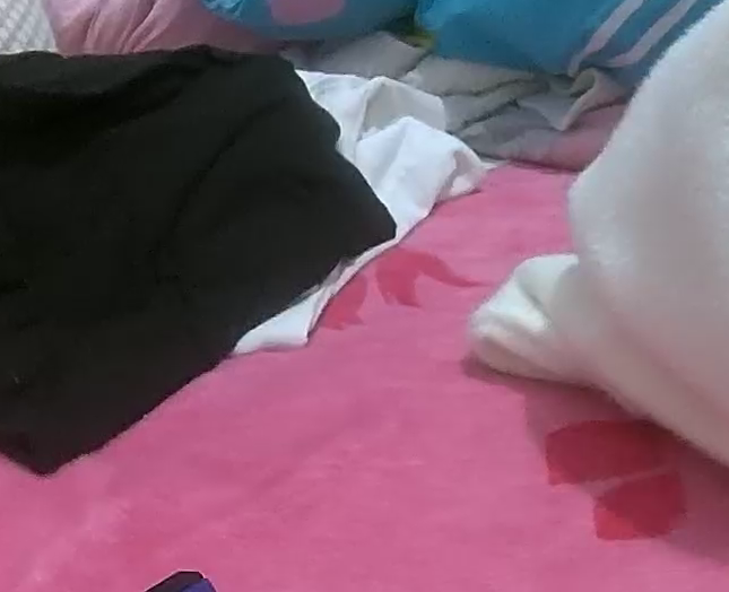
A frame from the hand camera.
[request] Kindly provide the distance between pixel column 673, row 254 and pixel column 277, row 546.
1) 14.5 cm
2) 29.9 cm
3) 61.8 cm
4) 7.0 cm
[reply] 1
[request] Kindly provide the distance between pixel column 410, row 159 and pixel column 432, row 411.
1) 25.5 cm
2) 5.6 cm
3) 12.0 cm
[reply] 1
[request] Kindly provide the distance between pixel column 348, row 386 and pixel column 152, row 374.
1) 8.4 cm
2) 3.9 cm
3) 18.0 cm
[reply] 1
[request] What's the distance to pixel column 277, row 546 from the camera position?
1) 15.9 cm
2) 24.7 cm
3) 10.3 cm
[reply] 2
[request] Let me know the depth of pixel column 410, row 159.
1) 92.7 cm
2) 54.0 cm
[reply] 2
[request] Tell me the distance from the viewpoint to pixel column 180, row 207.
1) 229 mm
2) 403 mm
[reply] 2
